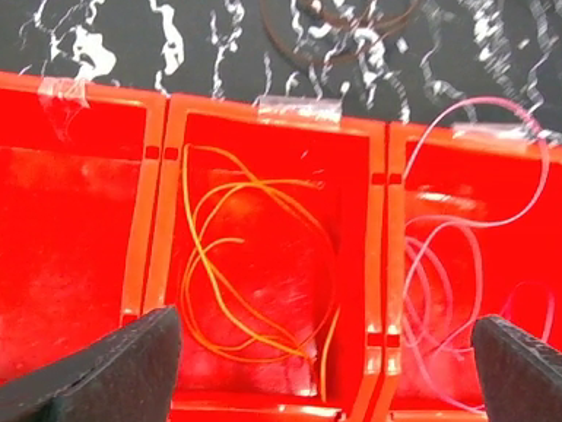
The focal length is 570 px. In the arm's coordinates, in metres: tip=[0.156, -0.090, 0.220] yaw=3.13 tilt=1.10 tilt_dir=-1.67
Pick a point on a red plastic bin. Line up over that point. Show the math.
Red plastic bin: pixel (272, 399)
Where the gripper would land: (275, 363)
Gap right in the image ~ -0.004 m
Gap up in the image ~ -0.021 m
Image right, in the arm's axes = (cos(yaw), sin(yaw)) = (cos(3.13), sin(3.13)) = (-1.000, 0.012)
Image up, in the arm's axes = (-sin(yaw), cos(yaw)) = (-0.012, -1.000)
Move = gap right * image right + gap up * image up = -0.004 * (-1.000, 0.012) + (-0.021) * (-0.012, -1.000) = (0.004, 0.021) m
New position = tip + move = (0.156, -0.090) + (0.004, 0.021) = (0.160, -0.069) m
Length of the move = sqrt(0.004**2 + 0.021**2) = 0.021 m
Lined up already (within 0.02 m)? 0.021 >= 0.02, so no
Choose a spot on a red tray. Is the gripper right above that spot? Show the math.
Red tray: pixel (470, 175)
Where the gripper would land: (275, 363)
Gap right in the image ~ 0.118 m
Gap up in the image ~ 0.118 m
Image right, in the arm's axes = (cos(yaw), sin(yaw)) = (cos(3.13), sin(3.13)) = (-1.000, 0.012)
Image up, in the arm's axes = (-sin(yaw), cos(yaw)) = (-0.012, -1.000)
Move = gap right * image right + gap up * image up = 0.118 * (-1.000, 0.012) + 0.118 * (-0.012, -1.000) = (-0.119, -0.117) m
New position = tip + move = (0.156, -0.090) + (-0.119, -0.117) = (0.037, -0.207) m
Length of the move = sqrt((-0.119)**2 + (-0.117)**2) = 0.167 m
Lined up (within 0.02 m)? 0.167 >= 0.02, so no
